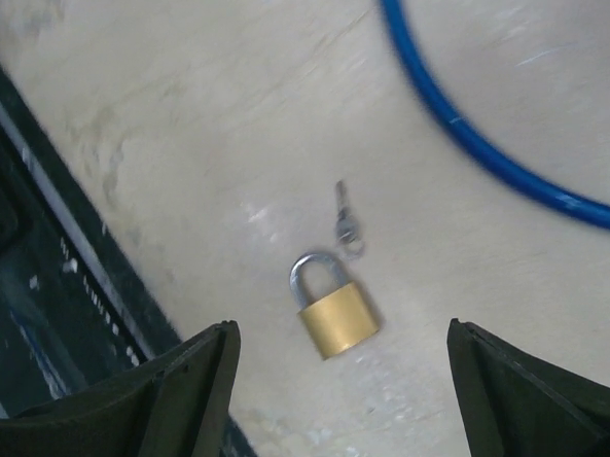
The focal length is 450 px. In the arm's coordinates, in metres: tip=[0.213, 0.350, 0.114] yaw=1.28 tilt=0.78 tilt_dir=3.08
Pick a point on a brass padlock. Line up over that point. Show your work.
Brass padlock: pixel (339, 320)
Where the gripper would land: (387, 271)
Offset right in the picture ≈ -0.025 m
Offset up in the picture ≈ -0.026 m
Picture right, in the arm's axes = (cos(yaw), sin(yaw)) = (cos(1.28), sin(1.28)) = (0.287, 0.958)
Picture up, in the arm's axes = (-sin(yaw), cos(yaw)) = (-0.958, 0.287)
Move = offset right × picture right + offset up × picture up = -0.025 × (0.287, 0.958) + (-0.026) × (-0.958, 0.287) = (0.018, -0.031) m
Goal = tip + move = (0.213, 0.350) + (0.018, -0.031) = (0.231, 0.319) m
Length of the move = √(0.018² + (-0.031)²) = 0.036 m
Lined up before the move (within 0.02 m)? 0.036 ≥ 0.02, so no
